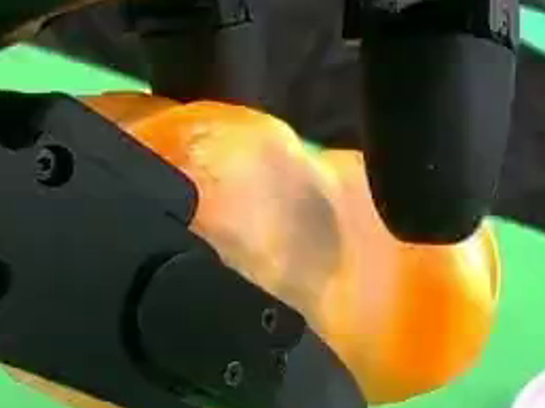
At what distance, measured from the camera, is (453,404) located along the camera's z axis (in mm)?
327

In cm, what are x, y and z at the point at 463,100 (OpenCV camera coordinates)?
(3.0, -1.6, 12.6)

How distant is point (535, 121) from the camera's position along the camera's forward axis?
96.8cm

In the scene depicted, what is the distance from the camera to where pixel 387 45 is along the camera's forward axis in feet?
0.426

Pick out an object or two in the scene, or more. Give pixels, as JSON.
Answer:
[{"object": "bread", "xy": [366, 271]}]

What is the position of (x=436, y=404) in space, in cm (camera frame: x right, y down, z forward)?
(6.4, 7.8, 32.5)

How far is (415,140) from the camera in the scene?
128mm

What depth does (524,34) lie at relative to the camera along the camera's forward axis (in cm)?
98.2

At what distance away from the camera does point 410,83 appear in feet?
0.418

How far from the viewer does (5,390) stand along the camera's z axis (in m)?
0.280

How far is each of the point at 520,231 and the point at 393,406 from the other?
0.264 m

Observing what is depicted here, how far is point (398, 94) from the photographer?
12.9cm
